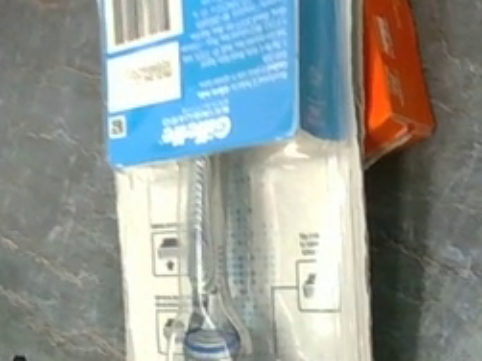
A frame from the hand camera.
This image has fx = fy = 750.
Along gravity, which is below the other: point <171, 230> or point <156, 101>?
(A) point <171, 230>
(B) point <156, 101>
A
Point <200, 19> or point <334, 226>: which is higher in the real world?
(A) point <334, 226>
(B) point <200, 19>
B
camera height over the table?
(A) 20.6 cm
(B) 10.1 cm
A
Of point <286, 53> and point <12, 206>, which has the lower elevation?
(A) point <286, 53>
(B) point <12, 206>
B
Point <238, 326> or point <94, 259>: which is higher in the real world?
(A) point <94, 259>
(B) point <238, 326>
B
